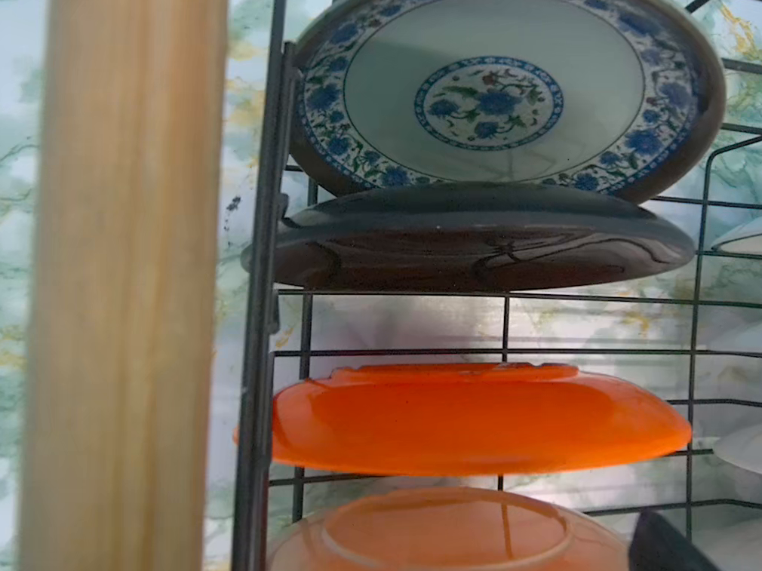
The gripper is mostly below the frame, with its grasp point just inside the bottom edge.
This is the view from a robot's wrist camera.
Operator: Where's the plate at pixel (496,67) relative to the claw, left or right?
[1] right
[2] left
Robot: 1
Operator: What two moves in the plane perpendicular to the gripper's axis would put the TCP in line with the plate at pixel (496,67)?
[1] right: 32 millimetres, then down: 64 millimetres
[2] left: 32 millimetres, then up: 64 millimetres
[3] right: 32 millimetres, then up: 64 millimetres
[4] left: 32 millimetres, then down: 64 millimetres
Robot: 3
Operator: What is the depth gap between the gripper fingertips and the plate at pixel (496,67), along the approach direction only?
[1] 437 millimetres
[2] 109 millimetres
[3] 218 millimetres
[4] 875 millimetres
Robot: 2
